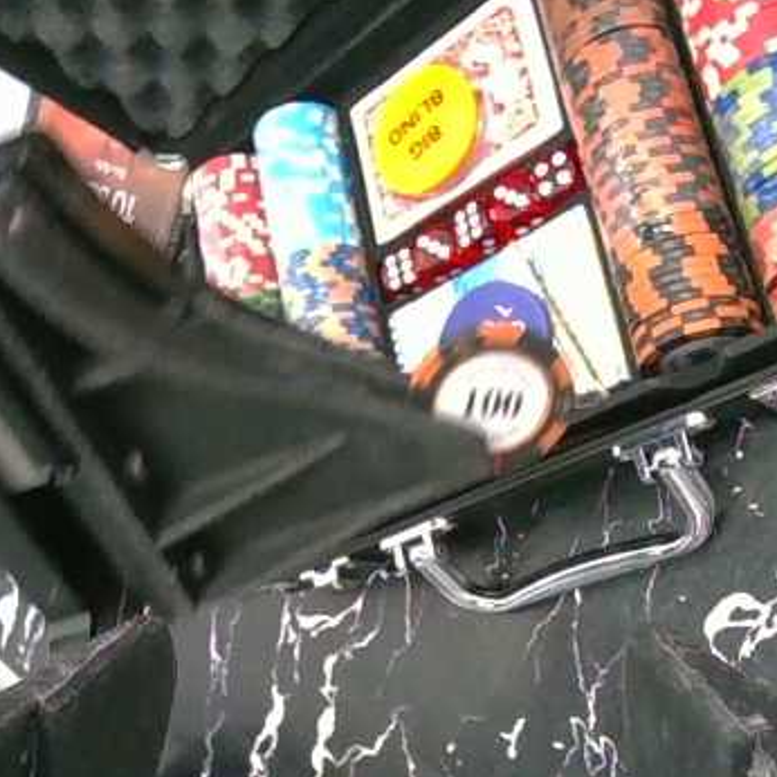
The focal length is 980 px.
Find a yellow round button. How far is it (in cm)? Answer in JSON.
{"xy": [423, 129], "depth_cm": 36.7}
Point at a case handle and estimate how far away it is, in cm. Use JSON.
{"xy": [661, 454], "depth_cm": 30.1}
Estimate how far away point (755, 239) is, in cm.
27.5
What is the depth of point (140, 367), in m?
0.19
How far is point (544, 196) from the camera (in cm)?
33.9
